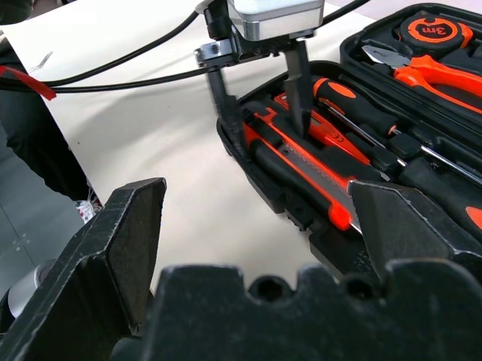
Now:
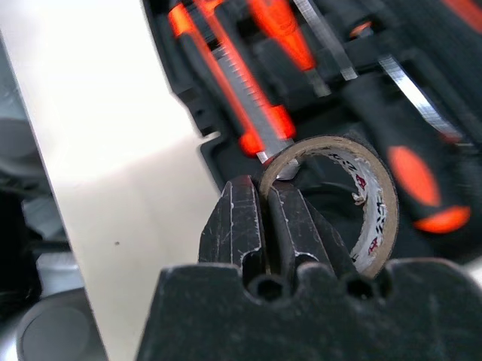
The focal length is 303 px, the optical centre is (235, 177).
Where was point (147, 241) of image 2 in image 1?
hidden
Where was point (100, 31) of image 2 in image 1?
[180, 163]
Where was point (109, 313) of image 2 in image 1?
out of view
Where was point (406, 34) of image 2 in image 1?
[429, 127]
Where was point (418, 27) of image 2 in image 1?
[435, 121]
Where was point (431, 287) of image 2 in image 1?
on the gripper
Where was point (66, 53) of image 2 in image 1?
hidden
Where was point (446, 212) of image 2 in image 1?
out of view
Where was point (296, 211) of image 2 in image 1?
on the gripper
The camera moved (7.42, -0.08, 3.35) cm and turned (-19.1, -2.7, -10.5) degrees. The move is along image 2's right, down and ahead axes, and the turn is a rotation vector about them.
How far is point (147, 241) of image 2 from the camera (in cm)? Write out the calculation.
In image 1: hidden, so can't triangulate
Depth ~ 17.3 cm
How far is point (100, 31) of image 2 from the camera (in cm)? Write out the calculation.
In image 1: (180, 163)
Lens distortion: small
With the camera's turn undone = (180, 163) rotated by (19.1, 2.7, 10.5) degrees = (204, 48)
Shift in x = 204 - 100 = 104 px
Pixels from centre = 204 - 235 = -31 px
Depth = (focal length * move right - pixels from centre * move ahead) / shift = (303 * 7.42 - (-31) * 3.35) / 104 = (2248.26 - (-103.85)) / 104 = 2352.11 / 104 = 22.6 cm
